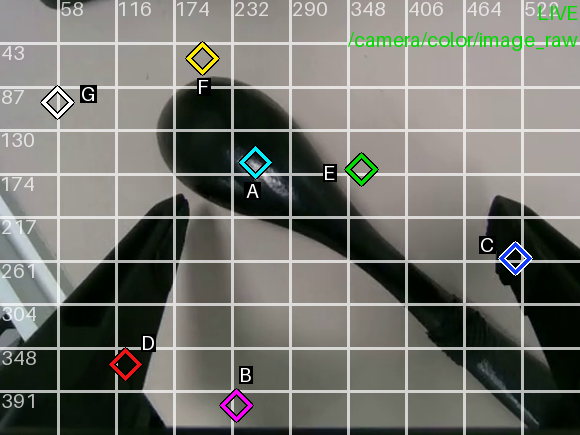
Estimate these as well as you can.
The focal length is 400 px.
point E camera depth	14 cm
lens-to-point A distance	11 cm
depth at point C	10 cm
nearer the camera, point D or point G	point D
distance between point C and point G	16 cm
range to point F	15 cm
